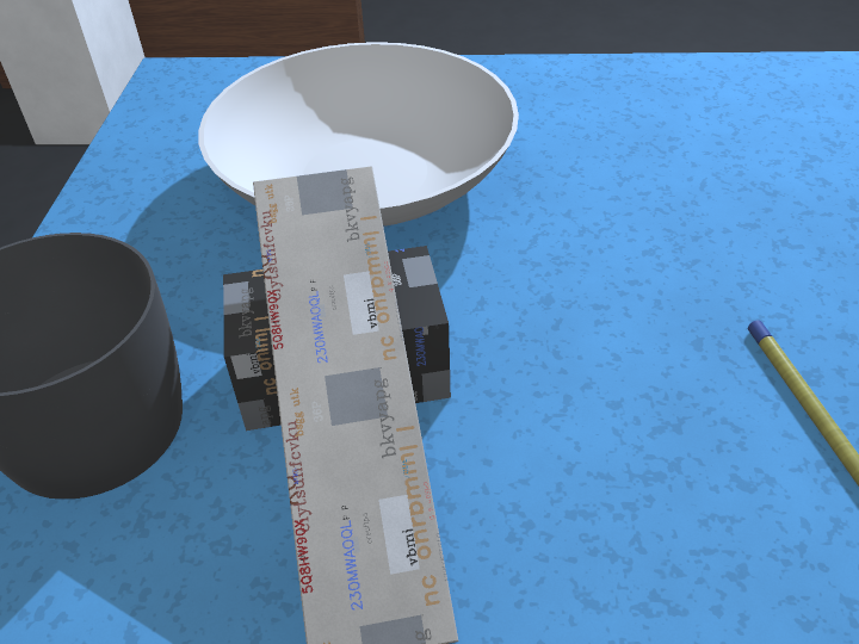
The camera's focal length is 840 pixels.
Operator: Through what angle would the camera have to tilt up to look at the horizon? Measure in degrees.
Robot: around 44 deg
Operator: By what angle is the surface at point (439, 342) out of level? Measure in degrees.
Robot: around 90 deg
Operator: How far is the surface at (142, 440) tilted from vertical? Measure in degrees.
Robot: around 8 deg
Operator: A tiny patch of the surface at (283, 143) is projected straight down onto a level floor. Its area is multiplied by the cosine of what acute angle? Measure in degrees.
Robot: around 30 deg
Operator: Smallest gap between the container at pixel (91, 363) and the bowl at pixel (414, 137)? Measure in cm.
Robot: around 8.7 centimeters
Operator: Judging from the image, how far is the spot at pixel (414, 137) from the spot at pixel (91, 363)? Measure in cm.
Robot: around 25.5 centimeters
